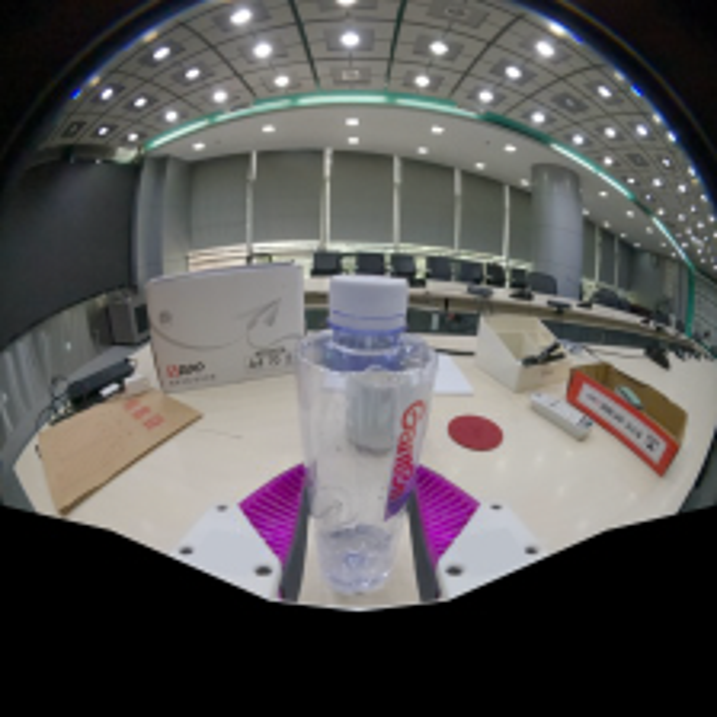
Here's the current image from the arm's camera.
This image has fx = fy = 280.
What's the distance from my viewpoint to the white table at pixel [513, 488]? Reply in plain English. The range from the camera to the white table at pixel [513, 488] is 277 millimeters.
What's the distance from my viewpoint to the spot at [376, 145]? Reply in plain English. The range from the camera to the spot at [376, 145] is 3821 millimeters.
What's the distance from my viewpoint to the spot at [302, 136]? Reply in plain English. The range from the camera to the spot at [302, 136] is 3307 millimeters.
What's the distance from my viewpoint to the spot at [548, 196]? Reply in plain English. The range from the camera to the spot at [548, 196] is 3146 millimeters.
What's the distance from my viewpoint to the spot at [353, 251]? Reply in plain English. The range from the camera to the spot at [353, 251] is 4906 millimeters.
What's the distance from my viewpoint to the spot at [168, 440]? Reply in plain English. The range from the camera to the spot at [168, 440] is 332 millimeters.
